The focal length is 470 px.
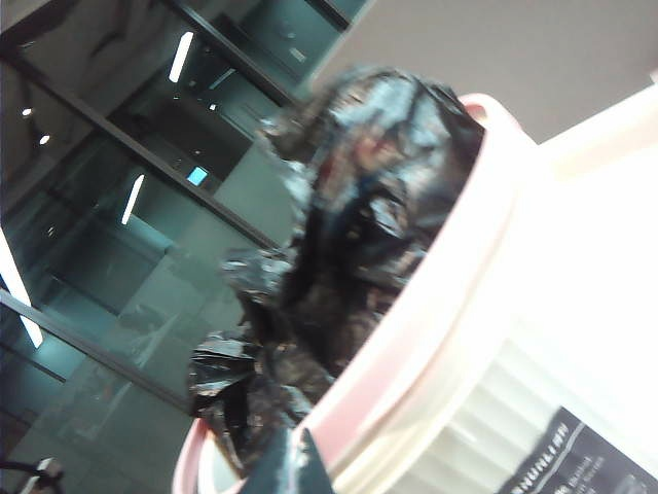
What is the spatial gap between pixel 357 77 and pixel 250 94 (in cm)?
351.3

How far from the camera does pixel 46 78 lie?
2819mm

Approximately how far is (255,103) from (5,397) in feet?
7.913

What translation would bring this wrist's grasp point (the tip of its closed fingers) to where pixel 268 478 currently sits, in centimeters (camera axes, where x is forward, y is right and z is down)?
(-1.7, -0.2, 0.2)

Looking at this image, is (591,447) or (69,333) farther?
(69,333)

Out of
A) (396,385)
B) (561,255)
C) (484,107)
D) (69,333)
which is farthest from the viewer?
(69,333)

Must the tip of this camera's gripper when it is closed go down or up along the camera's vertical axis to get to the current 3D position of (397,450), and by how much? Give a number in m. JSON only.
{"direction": "down", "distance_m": 0.025}

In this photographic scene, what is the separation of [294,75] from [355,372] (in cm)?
380.6

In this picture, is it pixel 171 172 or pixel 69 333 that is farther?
pixel 171 172

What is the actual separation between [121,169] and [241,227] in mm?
839

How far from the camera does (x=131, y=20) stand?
329.5 centimetres

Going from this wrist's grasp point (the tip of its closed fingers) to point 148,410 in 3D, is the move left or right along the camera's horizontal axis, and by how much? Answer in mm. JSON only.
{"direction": "left", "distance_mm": 1026}

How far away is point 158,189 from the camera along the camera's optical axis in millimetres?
3050

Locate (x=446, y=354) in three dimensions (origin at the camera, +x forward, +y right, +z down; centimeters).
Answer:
(14.3, 3.4, 3.3)

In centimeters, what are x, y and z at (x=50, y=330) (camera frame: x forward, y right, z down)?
(244.6, -147.9, 44.4)

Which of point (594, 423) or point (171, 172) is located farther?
point (171, 172)

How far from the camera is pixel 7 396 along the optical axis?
2491 mm

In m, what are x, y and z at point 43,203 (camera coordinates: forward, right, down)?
(2.813, -1.744, -0.253)

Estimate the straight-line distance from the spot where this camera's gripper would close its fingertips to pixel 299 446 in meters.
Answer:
0.009

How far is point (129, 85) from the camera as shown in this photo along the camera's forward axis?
3.157 metres

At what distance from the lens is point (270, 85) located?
3.497 m

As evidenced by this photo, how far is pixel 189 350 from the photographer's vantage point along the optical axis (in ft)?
9.129

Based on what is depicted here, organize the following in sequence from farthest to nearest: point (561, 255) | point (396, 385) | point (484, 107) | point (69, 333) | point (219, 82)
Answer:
point (219, 82) > point (69, 333) > point (484, 107) > point (561, 255) > point (396, 385)

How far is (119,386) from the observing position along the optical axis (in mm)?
2597

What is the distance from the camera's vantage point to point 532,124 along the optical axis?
671 mm

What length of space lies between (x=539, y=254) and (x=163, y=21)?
12.655 feet

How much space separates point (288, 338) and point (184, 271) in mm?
2843
